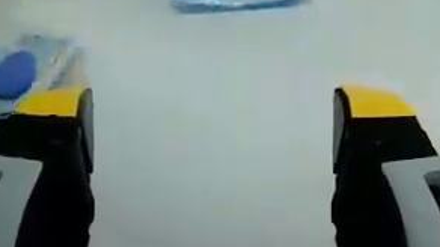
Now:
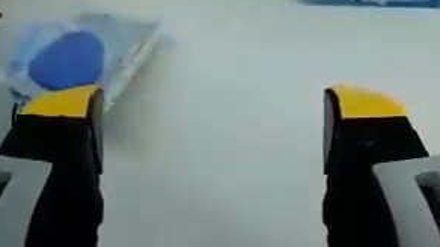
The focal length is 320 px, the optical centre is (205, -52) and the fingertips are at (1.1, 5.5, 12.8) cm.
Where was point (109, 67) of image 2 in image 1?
[38, 77]
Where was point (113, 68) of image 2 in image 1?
[40, 78]
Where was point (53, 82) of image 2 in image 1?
[3, 92]
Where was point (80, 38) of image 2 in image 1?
[20, 56]
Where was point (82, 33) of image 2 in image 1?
[21, 53]
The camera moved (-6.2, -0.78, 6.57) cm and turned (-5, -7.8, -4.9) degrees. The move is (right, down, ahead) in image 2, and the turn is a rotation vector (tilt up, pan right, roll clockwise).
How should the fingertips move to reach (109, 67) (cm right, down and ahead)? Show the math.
In image 1: (38, 77)
Lens distortion: too large to triangulate
Estimated depth: about 24.5 cm
Right of the camera: about -8.1 cm
Down from the camera: about 9.9 cm
From the fingertips = (right, down, depth) - fingertips = (-8.1, 9.9, 24.5) - (1.1, 5.5, 12.8) = (-9.2, 4.4, 11.7) cm
Between the fingers? no
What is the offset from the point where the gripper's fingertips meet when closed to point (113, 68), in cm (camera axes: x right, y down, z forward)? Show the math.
In image 1: (40, 78)
Lens distortion: too large to triangulate
Estimated depth: about 23.9 cm
Right of the camera: about -7.5 cm
Down from the camera: about 9.8 cm
From the fingertips = (right, down, depth) - fingertips = (-7.5, 9.8, 23.9) - (1.1, 5.5, 12.8) = (-8.6, 4.3, 11.1) cm
Between the fingers? no
